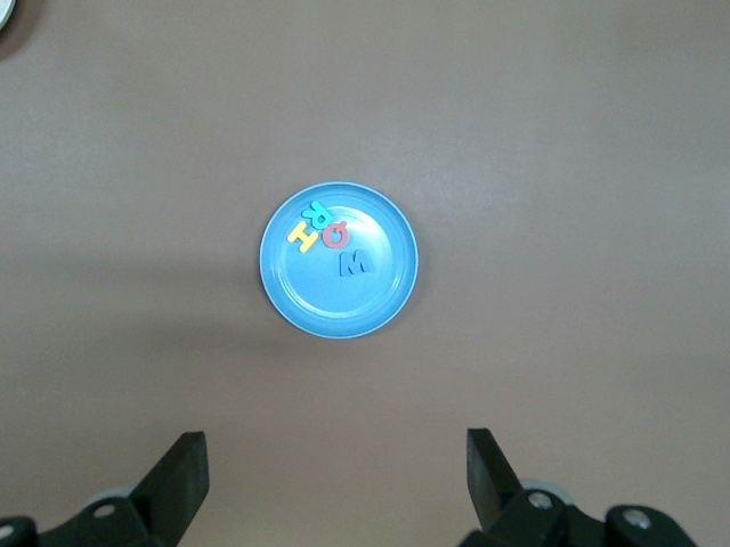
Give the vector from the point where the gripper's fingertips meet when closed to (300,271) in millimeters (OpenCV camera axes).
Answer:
(-75, -64, 404)

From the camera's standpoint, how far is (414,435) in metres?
0.609

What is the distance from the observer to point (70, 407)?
0.581 meters

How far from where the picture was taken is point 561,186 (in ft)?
1.896

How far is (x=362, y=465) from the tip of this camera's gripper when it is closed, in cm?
49.1

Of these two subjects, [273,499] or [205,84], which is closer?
[205,84]

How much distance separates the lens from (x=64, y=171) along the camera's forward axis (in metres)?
0.545

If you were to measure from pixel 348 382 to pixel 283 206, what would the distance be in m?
0.247

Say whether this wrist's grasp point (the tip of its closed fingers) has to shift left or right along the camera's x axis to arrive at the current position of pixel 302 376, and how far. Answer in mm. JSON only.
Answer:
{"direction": "left", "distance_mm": 76}

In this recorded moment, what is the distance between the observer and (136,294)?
1.863 ft

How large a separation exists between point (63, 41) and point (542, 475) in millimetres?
845

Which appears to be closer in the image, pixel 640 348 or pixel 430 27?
pixel 430 27

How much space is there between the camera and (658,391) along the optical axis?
0.619 m

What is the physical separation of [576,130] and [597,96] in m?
0.050

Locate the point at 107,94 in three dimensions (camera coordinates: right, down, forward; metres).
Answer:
(-0.319, -0.223, 0.537)

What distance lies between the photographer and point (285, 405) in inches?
23.43

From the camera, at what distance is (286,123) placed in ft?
1.809

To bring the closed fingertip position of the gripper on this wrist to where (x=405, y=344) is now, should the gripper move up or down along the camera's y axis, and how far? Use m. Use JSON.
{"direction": "down", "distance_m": 0.033}

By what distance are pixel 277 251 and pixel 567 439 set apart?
1.577 ft

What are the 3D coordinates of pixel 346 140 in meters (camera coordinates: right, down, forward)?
(-0.027, -0.170, 0.557)

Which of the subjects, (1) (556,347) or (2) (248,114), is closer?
(2) (248,114)

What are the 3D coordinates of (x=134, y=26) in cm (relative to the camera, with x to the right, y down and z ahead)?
(-28.2, -30.1, 52.9)

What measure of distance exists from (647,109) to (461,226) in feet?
0.942

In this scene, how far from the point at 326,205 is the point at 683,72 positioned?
0.495 metres

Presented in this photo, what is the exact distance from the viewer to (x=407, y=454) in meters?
0.612
